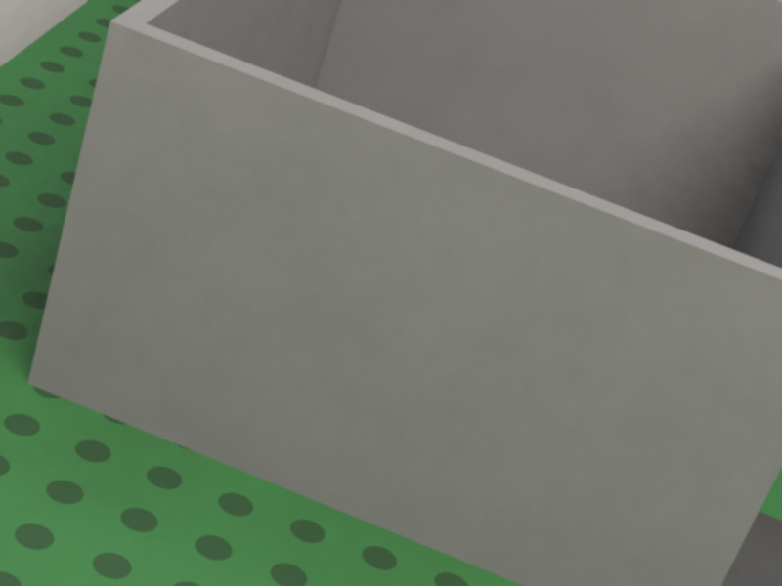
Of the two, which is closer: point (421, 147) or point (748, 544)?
point (421, 147)

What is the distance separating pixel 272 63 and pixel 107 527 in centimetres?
33.0

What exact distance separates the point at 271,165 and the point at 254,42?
20.7cm

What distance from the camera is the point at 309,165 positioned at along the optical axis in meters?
0.623

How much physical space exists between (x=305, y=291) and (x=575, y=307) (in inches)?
4.23

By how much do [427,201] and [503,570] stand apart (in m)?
0.166

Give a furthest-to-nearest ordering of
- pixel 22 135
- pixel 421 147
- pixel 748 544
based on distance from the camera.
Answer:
pixel 22 135, pixel 748 544, pixel 421 147

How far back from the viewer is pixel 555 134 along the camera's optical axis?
1.006m

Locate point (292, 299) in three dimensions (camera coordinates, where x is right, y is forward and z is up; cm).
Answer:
(-3.9, 64.9, -0.3)

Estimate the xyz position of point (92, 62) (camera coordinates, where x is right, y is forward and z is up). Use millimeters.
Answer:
(-184, 1004, 142)

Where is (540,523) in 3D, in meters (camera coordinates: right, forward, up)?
(0.061, 0.664, -0.094)

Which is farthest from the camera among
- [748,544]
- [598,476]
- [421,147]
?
[748,544]

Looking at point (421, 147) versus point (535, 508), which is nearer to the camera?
point (421, 147)

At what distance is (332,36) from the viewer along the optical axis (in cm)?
101.5

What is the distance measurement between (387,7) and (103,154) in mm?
392

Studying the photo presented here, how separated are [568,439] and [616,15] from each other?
15.62 inches

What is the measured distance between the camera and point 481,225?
2.020ft

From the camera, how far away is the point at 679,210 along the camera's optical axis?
3.304ft

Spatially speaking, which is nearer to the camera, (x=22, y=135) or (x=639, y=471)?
(x=639, y=471)

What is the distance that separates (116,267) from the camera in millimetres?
663

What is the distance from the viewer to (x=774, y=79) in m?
0.959

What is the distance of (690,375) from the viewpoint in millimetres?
620

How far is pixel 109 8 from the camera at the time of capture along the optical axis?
1.089 m
